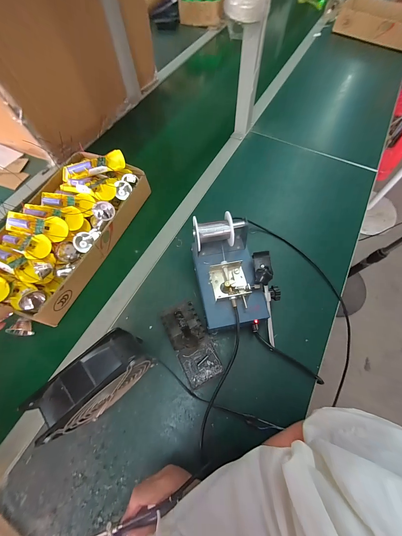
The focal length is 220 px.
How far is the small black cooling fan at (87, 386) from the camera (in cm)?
32.4
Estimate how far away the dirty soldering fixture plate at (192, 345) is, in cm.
39.9
